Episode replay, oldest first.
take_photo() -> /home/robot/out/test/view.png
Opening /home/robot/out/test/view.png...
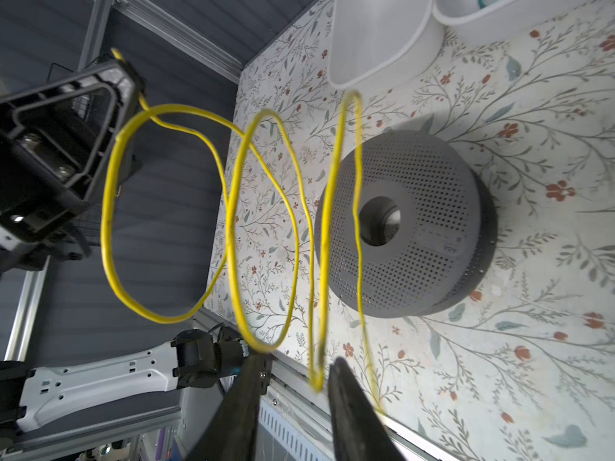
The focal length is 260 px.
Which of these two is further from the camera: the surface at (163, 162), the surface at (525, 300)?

the surface at (163, 162)

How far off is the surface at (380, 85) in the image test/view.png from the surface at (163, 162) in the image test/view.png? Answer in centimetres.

62.4 cm

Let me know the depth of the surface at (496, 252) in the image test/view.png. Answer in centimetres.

27.2 cm

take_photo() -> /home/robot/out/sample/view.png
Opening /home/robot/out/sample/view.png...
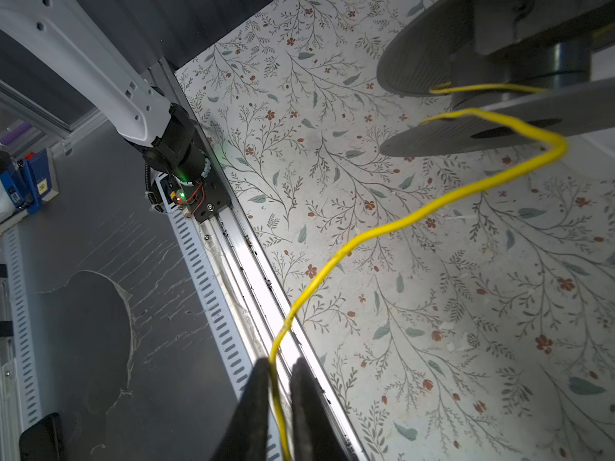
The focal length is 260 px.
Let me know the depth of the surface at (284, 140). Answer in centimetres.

46.5 cm

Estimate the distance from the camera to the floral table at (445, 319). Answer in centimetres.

36.3 cm

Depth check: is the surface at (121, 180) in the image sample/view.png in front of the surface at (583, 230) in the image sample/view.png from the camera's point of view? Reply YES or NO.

NO

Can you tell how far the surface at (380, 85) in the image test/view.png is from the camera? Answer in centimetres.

37.5 cm

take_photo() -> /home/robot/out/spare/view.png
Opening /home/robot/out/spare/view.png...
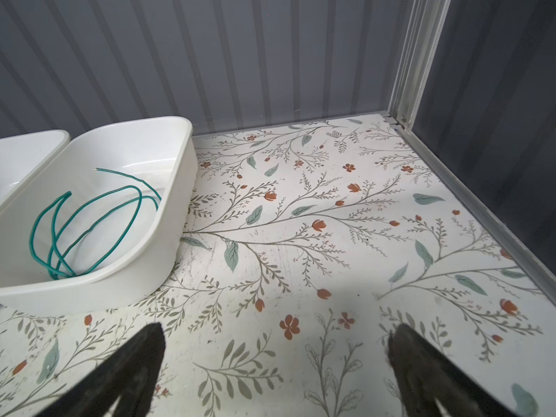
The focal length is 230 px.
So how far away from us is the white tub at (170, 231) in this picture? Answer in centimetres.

22.2 cm

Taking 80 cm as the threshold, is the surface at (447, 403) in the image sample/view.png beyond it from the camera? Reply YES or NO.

NO

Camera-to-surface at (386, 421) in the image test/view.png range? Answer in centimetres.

32.5 cm

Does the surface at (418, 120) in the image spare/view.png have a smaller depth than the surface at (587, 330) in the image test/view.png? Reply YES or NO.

NO

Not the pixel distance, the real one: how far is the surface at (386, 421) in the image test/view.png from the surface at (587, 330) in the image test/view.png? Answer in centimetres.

21.8 cm

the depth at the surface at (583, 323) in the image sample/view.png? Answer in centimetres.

34.4 cm

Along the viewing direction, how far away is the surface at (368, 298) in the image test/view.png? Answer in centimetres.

29.2 cm

